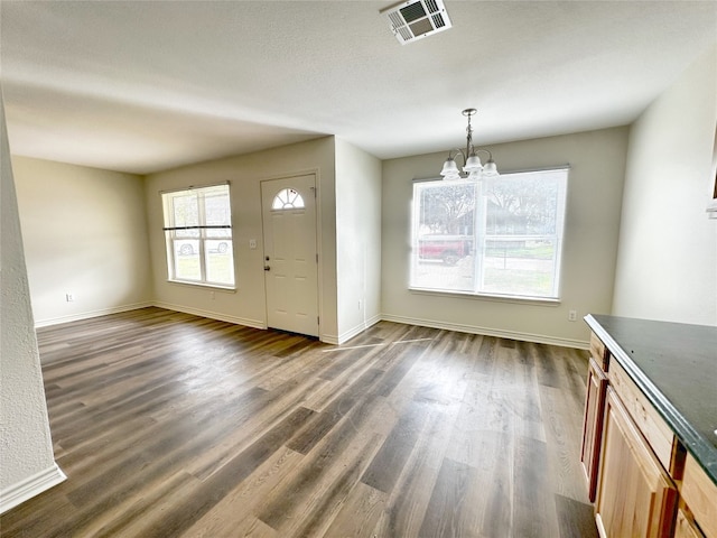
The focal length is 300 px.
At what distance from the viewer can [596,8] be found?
4.82 ft

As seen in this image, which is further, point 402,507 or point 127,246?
point 127,246

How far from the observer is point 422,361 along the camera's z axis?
3092 millimetres

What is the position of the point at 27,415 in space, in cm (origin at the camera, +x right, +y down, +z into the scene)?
(-168, 74, 150)

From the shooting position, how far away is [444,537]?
4.26ft

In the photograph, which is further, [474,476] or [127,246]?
[127,246]

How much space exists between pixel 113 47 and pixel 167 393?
97.5 inches

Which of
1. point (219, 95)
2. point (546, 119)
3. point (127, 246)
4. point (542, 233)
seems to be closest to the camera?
point (219, 95)

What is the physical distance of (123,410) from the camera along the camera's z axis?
225cm

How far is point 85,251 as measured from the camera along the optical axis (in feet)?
15.7

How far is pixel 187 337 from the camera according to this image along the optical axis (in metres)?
3.85

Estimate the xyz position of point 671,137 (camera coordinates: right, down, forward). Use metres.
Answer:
(2.29, -0.96, 2.16)

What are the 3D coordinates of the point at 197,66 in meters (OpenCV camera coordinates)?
(-1.06, -1.33, 1.95)

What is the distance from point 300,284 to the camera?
381 cm

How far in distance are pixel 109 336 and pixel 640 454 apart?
5.14 m

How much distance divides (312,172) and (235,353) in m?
2.26

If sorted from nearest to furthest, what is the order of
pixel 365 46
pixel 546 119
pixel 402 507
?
pixel 402 507, pixel 365 46, pixel 546 119

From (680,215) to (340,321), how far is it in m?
3.06

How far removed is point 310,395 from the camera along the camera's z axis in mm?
2467

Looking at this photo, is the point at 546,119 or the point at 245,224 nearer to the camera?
the point at 546,119

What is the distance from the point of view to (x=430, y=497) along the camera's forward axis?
150 cm

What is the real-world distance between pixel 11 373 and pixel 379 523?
75.5 inches

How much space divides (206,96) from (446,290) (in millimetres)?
3382
